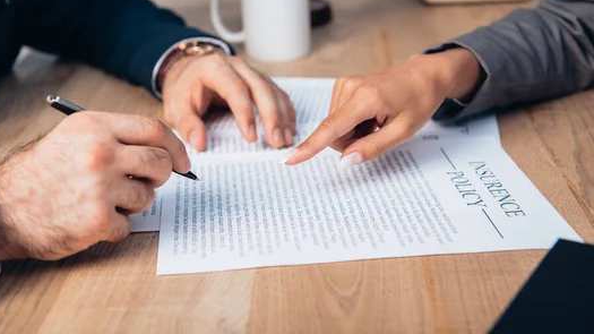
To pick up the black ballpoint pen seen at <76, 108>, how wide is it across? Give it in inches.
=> 0.3 inches
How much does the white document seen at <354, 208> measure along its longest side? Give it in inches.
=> 11.0 inches
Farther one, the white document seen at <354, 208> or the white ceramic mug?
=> the white ceramic mug
